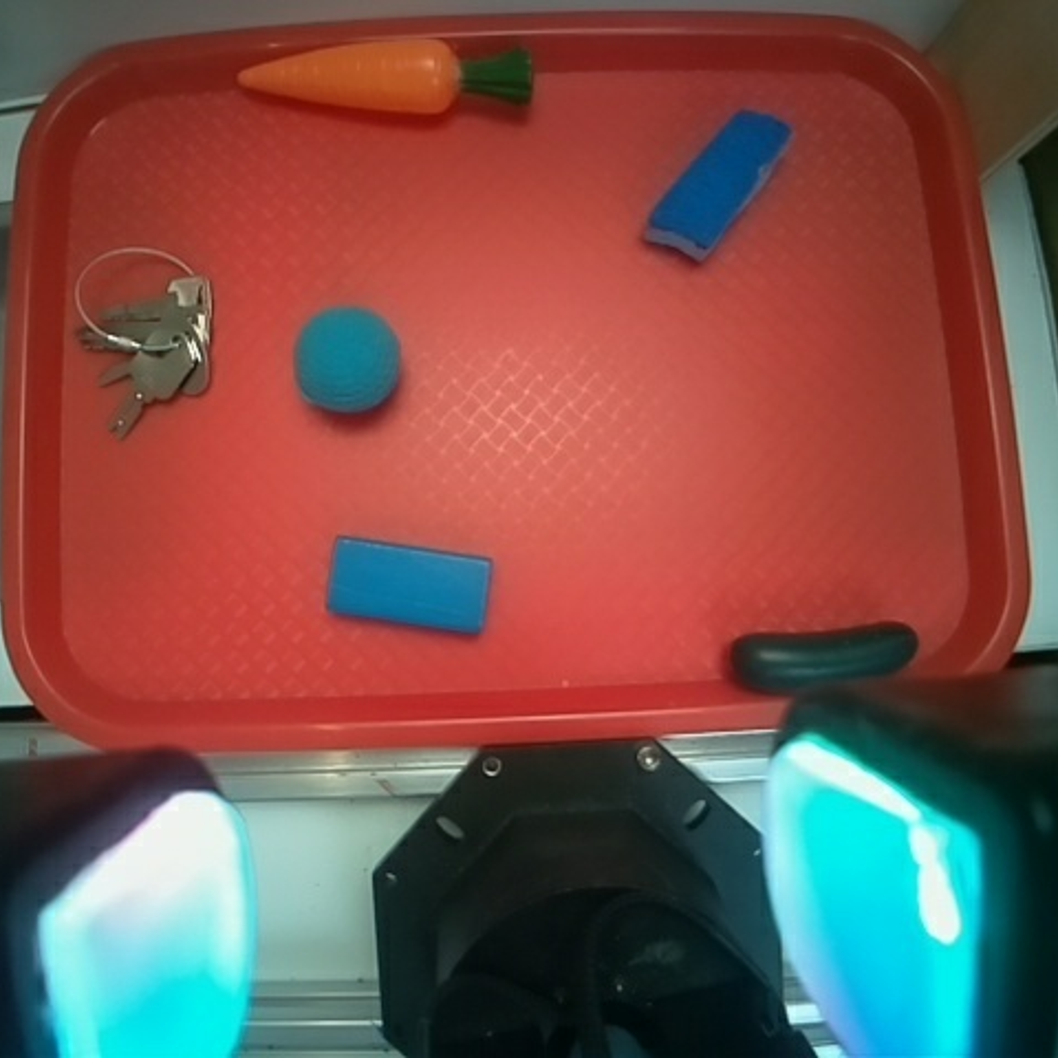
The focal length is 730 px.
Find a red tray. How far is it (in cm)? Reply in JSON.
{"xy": [508, 706], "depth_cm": 27.6}
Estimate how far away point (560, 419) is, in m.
0.295
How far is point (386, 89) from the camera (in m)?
0.291
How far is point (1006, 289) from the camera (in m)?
0.301
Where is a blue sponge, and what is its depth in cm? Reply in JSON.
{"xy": [719, 184], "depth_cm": 28.7}
